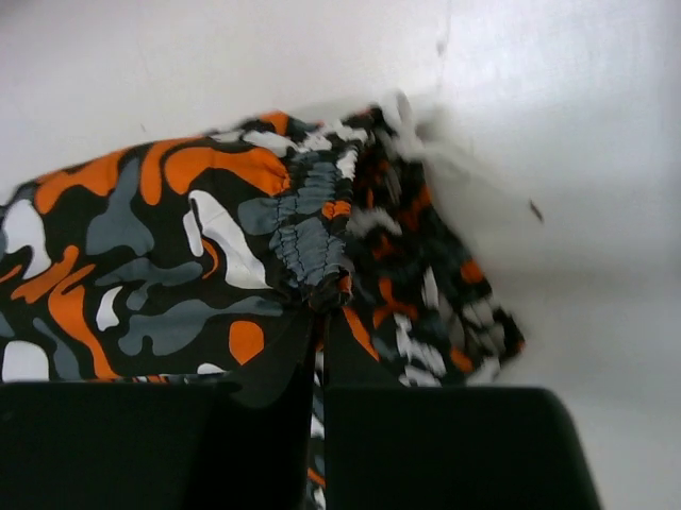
Q1. Along the viewing direction, how far away is the point at <148, 353>? No need to be exact.
A1. The photo places the point at <148, 353> at a depth of 0.18 m.

Q2. Along the viewing direction, how far away is the point at <161, 38>? No need to be exact.
A2. Along the camera's viewing axis, the point at <161, 38> is 0.31 m out.

Q3. Check if the point at <243, 54> is closer to camera than the point at <344, 141>.
A3. Nope

Q4. Find the depth of the point at <442, 183>. No need to be exact.
A4. Looking through the camera, the point at <442, 183> is about 0.25 m away.

